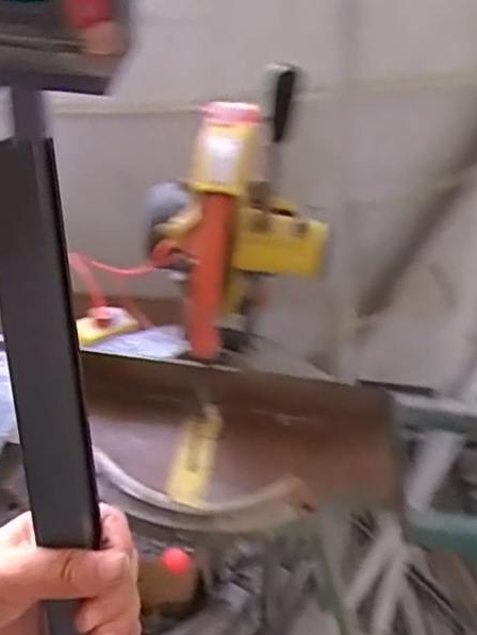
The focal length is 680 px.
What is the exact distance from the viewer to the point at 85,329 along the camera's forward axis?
1171 millimetres

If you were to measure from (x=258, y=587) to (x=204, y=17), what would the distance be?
1.180 m

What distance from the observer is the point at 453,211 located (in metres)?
1.316

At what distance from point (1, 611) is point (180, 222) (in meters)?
0.624

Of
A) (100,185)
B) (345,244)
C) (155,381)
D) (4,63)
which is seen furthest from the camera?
(100,185)

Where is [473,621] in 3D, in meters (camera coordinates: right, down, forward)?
(0.513, 0.670, 1.524)

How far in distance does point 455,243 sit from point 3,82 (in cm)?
83.8

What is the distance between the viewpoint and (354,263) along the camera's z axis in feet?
4.857

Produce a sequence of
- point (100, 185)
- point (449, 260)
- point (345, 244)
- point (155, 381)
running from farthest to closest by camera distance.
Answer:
point (100, 185), point (345, 244), point (449, 260), point (155, 381)

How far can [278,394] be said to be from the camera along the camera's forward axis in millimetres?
1056

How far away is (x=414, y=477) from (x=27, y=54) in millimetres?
892

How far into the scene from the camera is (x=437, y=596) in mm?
1535

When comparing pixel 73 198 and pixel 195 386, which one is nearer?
pixel 195 386

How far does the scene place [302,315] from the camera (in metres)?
1.519

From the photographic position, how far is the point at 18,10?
844 millimetres

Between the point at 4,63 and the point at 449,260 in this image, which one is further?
the point at 449,260

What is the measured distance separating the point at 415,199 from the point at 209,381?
0.631 m

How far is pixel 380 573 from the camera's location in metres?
1.293

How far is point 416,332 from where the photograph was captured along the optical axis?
4.420 feet

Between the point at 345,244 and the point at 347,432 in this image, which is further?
the point at 345,244

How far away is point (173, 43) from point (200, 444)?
776mm

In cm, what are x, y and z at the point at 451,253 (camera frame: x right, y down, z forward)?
(39.0, -11.6, 129.7)

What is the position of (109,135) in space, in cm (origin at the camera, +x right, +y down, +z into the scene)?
(-28.1, -39.3, 146.6)
